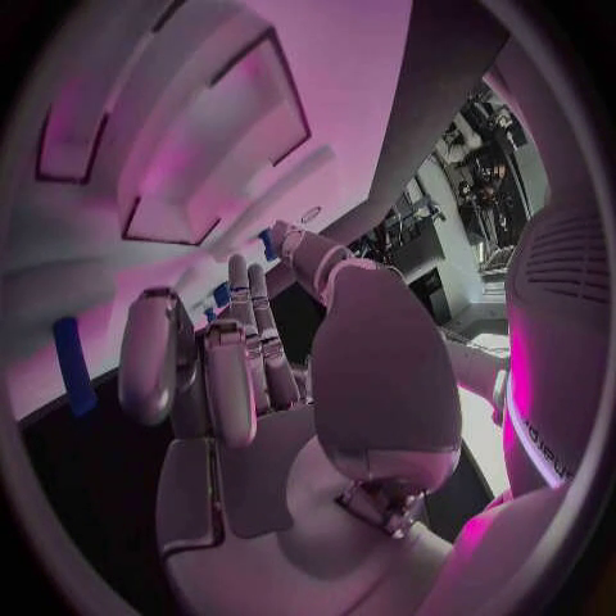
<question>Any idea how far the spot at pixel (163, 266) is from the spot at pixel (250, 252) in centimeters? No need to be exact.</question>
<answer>about 8 centimeters</answer>
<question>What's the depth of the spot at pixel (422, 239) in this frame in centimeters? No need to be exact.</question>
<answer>about 128 centimeters</answer>
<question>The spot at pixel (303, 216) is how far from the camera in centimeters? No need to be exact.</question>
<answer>about 16 centimeters</answer>
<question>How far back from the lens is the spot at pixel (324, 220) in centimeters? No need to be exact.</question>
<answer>about 21 centimeters</answer>
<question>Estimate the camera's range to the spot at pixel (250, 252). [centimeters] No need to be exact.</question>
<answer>about 16 centimeters</answer>
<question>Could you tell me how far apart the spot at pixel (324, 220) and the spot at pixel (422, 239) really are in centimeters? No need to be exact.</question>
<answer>about 154 centimeters</answer>
